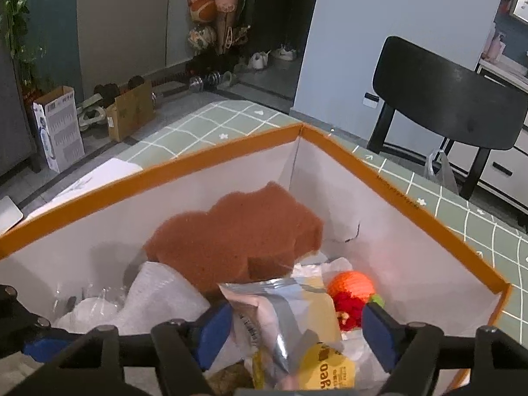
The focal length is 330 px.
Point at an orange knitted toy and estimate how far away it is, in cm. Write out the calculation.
Location: (355, 283)
Edges: (330, 281), (375, 289)
Size in the image = √((375 - 330)² + (289 - 281)²) = 46 px
Physical size ≈ 3.6 cm
Distance = focal length × physical size / size in the image = 330 × 3.6 / 46 = 25.8 cm
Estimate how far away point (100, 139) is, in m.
1.498
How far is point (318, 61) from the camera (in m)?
1.653
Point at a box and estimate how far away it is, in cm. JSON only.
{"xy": [54, 109], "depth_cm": 108.3}
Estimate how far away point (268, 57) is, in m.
2.680
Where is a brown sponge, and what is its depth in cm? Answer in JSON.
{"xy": [253, 236], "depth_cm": 21.4}
